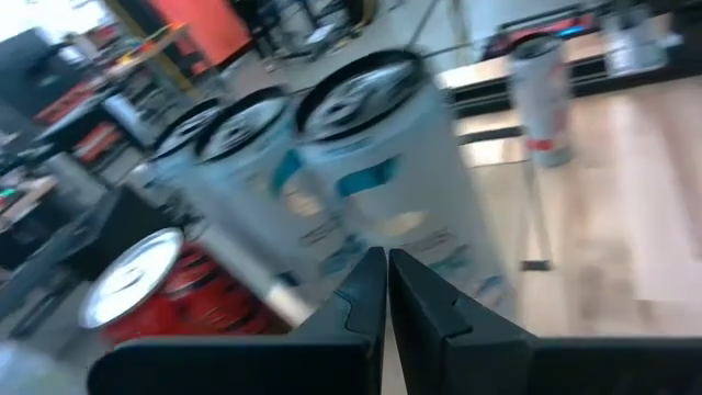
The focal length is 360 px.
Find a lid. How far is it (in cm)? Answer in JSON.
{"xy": [357, 97], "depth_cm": 12.2}
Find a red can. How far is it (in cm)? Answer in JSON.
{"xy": [165, 292], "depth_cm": 16.0}
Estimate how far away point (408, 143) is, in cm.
12.0
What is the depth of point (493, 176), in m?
0.28
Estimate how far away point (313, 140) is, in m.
0.12
